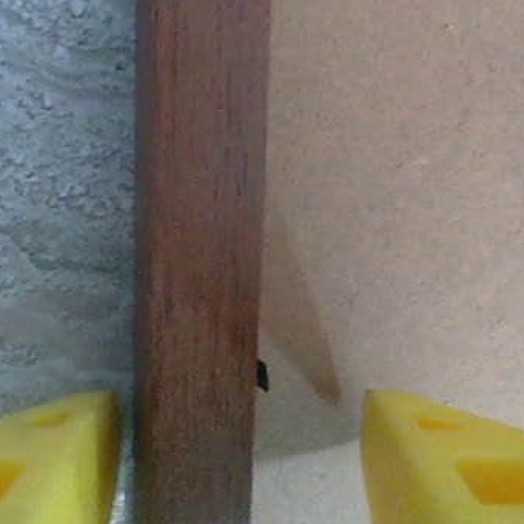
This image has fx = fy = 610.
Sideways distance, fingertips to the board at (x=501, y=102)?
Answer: Right 45 mm.
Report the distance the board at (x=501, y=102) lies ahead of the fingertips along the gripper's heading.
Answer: Approximately 32 mm.
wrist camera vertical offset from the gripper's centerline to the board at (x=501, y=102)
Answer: Up 42 mm.
